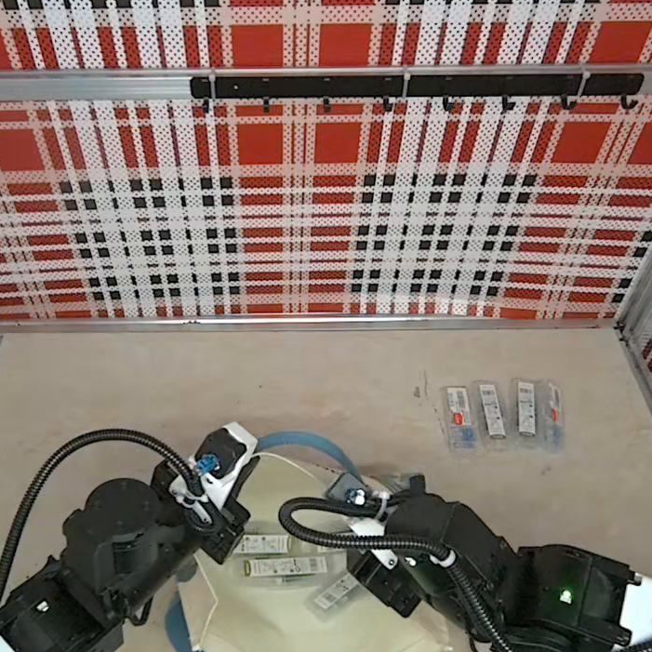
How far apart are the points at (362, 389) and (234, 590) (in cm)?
41.8
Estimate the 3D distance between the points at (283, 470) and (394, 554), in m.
0.21
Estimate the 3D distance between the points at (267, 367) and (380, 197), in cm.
33.8
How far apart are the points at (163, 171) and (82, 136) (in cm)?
12.7
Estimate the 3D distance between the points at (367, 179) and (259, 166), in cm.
17.2
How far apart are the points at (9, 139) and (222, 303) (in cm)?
45.3
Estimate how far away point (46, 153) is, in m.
1.01
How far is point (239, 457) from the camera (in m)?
0.58
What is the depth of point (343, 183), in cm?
107.4
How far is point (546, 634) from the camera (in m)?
0.48
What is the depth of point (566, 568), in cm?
50.0
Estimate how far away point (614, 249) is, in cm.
116.2
